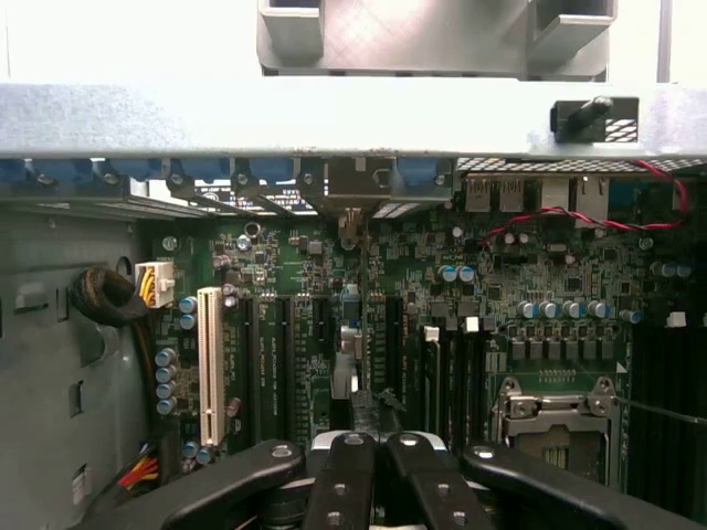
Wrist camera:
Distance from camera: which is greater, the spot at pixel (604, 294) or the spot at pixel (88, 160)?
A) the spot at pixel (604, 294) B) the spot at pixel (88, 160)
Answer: A
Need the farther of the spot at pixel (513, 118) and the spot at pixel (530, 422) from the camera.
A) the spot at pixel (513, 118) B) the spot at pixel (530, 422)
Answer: B
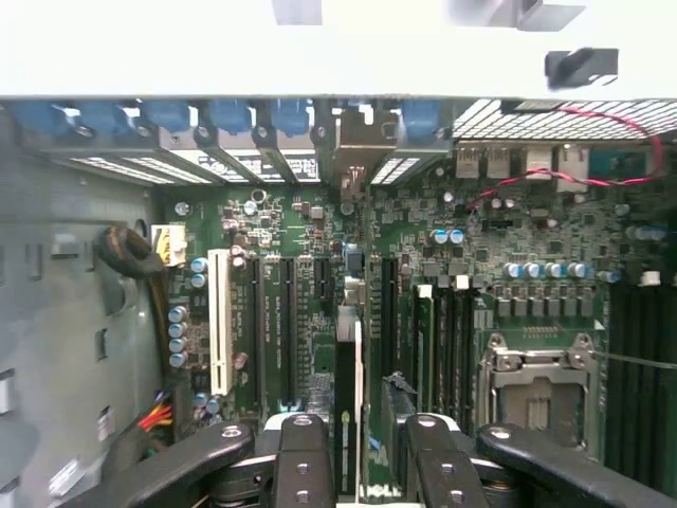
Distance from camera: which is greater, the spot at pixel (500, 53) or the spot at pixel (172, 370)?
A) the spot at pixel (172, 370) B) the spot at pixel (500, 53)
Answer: A
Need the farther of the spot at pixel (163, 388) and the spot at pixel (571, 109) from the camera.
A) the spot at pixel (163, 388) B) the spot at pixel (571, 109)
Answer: A
